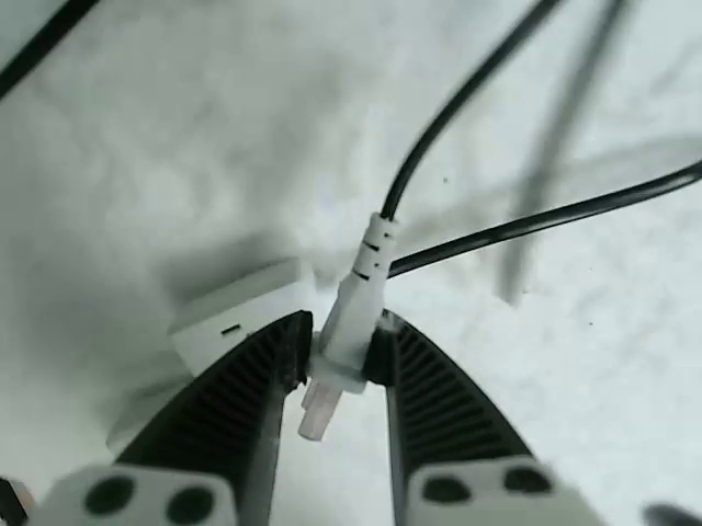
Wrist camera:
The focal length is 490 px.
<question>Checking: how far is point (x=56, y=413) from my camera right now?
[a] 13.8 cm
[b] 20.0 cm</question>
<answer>b</answer>
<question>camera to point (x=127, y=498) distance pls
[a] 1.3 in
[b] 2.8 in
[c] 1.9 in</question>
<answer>b</answer>
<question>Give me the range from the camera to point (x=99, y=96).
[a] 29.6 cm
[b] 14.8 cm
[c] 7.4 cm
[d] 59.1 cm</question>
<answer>b</answer>
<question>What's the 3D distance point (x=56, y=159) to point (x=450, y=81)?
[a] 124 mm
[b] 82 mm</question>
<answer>a</answer>
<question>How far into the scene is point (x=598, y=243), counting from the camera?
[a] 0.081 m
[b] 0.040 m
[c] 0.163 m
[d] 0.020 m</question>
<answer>c</answer>
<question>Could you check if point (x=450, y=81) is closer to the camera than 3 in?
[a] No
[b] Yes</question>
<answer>a</answer>
